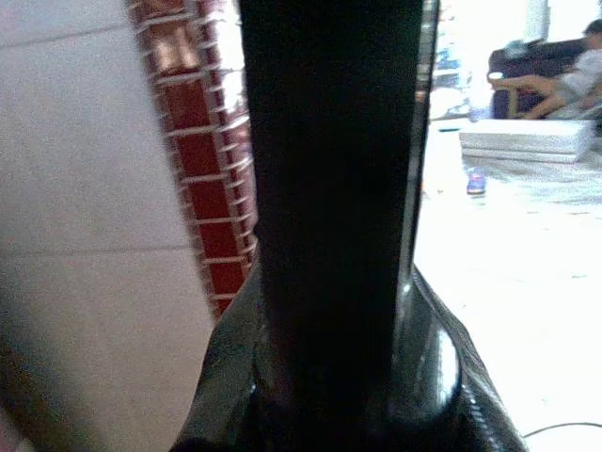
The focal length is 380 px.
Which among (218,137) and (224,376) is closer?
(224,376)

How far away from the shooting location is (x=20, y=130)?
460mm

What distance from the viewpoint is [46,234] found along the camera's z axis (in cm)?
51.7

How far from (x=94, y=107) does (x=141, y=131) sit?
0.060 meters

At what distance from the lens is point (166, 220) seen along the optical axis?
0.467 meters

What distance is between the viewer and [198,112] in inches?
15.85

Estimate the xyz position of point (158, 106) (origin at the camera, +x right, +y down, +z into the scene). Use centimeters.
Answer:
(-15.2, -12.5, 40.9)

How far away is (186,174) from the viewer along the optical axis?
434 millimetres

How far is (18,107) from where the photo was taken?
449 millimetres

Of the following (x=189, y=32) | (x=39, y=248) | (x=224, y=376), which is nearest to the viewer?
(x=224, y=376)

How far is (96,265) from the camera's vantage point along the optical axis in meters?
0.520

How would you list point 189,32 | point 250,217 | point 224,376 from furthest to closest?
point 250,217 > point 189,32 > point 224,376

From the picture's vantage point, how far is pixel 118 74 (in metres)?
0.405

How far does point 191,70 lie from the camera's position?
1.268 feet

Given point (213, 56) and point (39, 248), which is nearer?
point (213, 56)

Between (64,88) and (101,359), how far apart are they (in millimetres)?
400

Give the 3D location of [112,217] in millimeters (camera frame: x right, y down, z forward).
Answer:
(-238, -7, 484)

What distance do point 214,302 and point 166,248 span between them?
0.094m

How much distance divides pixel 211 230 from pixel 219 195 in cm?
4.7

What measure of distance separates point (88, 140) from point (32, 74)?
0.088 meters

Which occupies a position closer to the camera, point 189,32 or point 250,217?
point 189,32

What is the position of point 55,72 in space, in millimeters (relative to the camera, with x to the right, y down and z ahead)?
(-269, -165, 421)

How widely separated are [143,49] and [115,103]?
70 millimetres
